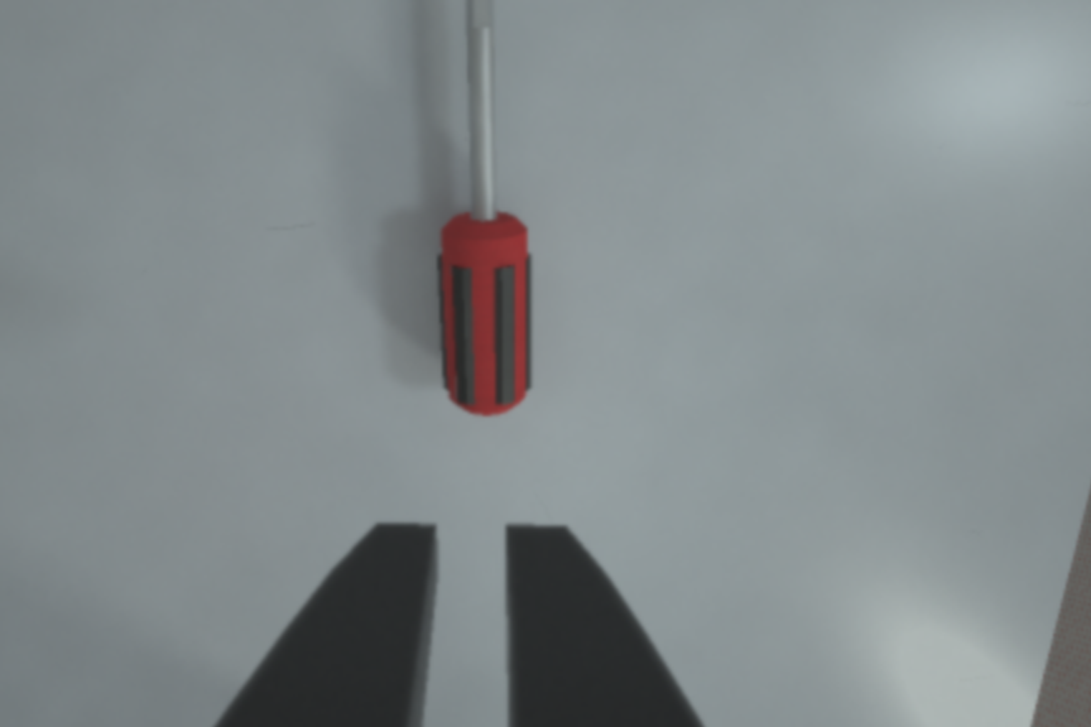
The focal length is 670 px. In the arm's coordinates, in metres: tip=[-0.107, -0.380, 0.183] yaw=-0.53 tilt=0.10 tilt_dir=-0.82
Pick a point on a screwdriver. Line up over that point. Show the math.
Screwdriver: pixel (483, 253)
Going straight down, the gripper lands at: (448, 305)
Gap right in the picture ≈ 0.008 m
Gap up in the picture ≈ 0.015 m
Picture right, in the arm's axes = (cos(yaw), sin(yaw)) = (cos(-0.53), sin(-0.53)) = (0.863, -0.506)
Picture up, in the arm's axes = (-sin(yaw), cos(yaw)) = (0.506, 0.863)
Move = gap right × picture right + gap up × picture up = 0.008 × (0.863, -0.506) + 0.015 × (0.506, 0.863) = (0.014, 0.009) m
Goal = tip + move = (-0.107, -0.380) + (0.014, 0.009) = (-0.093, -0.371) m
Distance to move = √(0.014² + 0.009²) = 0.017 m
Lined up before the move (within 0.02 m)? 0.017 < 0.02, so yes
